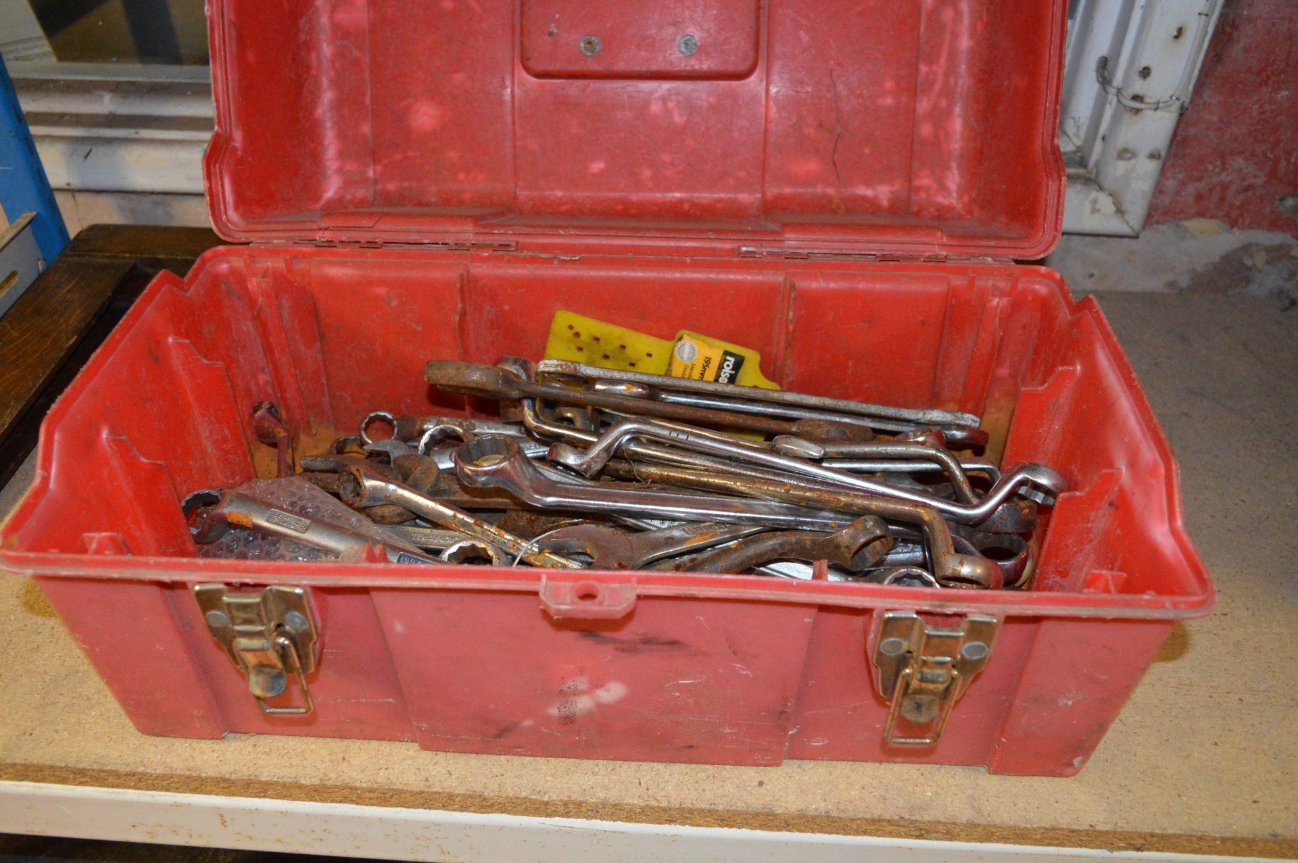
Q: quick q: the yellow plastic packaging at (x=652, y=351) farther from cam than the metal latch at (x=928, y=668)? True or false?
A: true
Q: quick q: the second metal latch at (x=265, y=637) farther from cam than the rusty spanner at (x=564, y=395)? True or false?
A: false
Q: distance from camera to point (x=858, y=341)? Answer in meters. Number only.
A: 0.734
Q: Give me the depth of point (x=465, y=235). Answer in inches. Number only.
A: 28.4
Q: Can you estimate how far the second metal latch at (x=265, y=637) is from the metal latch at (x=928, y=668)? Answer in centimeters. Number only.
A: 26.7
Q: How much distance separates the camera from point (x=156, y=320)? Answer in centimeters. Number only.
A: 65.6
